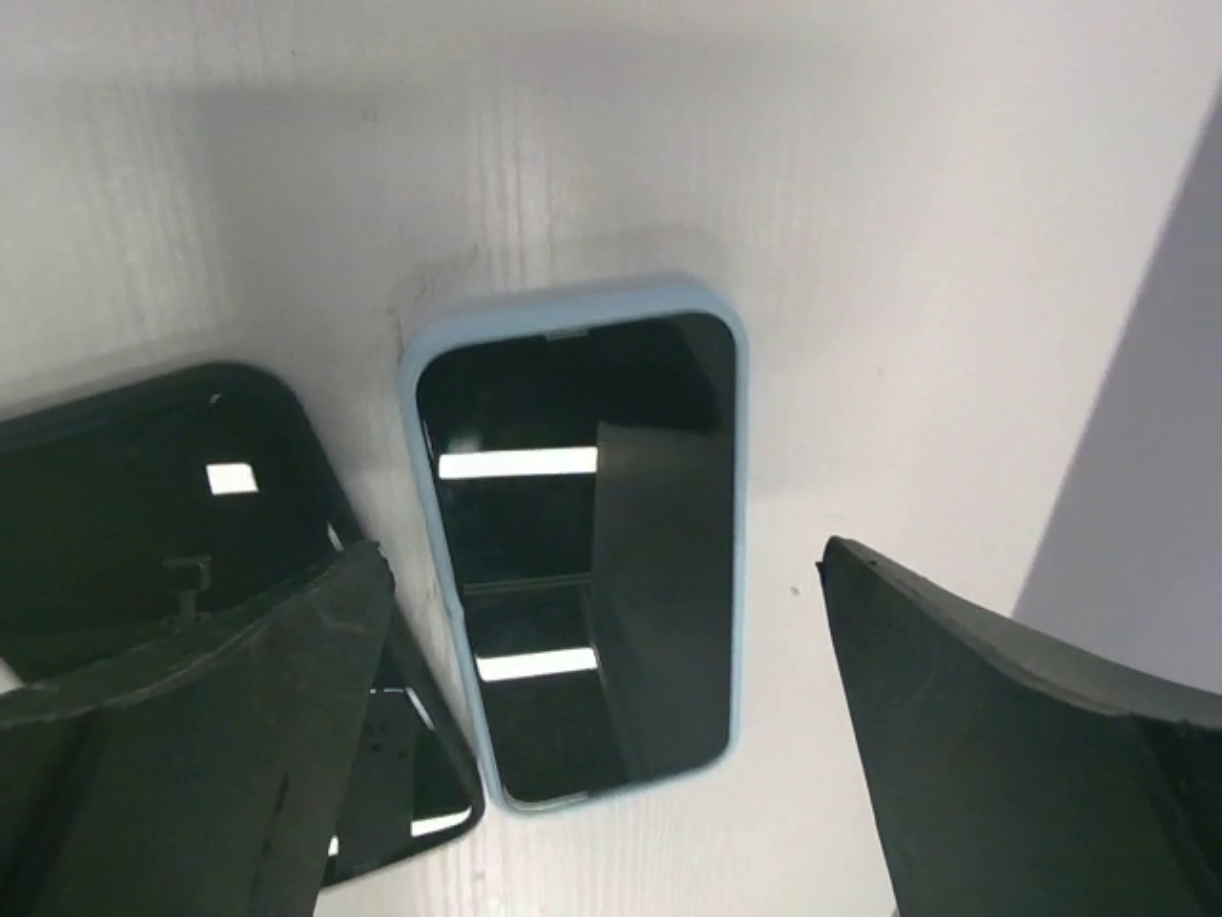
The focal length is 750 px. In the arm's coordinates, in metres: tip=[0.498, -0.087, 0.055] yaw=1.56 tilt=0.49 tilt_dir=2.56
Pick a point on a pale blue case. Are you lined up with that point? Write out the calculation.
Pale blue case: pixel (573, 554)
Spot straight below the gripper: (574, 492)
Gap right in the image ≈ -0.001 m
Gap up in the image ≈ -0.017 m
Image right, in the arm's axes = (cos(yaw), sin(yaw)) = (cos(1.56), sin(1.56)) = (0.011, 1.000)
Image up, in the arm's axes = (-sin(yaw), cos(yaw)) = (-1.000, 0.011)
Move = gap right × image right + gap up × image up = -0.001 × (0.011, 1.000) + (-0.017) × (-1.000, 0.011) = (0.017, -0.001) m
Goal = tip + move = (0.498, -0.087) + (0.017, -0.001) = (0.515, -0.088) m
Length of the move = √(0.017² + (-0.001)²) = 0.017 m
Lined up (within 0.02 m)? 0.017 < 0.02, so yes
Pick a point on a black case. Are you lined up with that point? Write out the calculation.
Black case: pixel (153, 478)
Spot straight below the gripper: (574, 492)
Gap right in the image ≈ -0.085 m
Gap up in the image ≈ 0.016 m
Image right, in the arm's axes = (cos(yaw), sin(yaw)) = (cos(1.56), sin(1.56)) = (0.011, 1.000)
Image up, in the arm's axes = (-sin(yaw), cos(yaw)) = (-1.000, 0.011)
Move = gap right × image right + gap up × image up = -0.085 × (0.011, 1.000) + 0.016 × (-1.000, 0.011) = (-0.017, -0.085) m
Goal = tip + move = (0.498, -0.087) + (-0.017, -0.085) = (0.481, -0.172) m
Length of the move = √((-0.017)² + (-0.085)²) = 0.087 m
Lined up (within 0.02 m)? 0.087 ≥ 0.02, so no
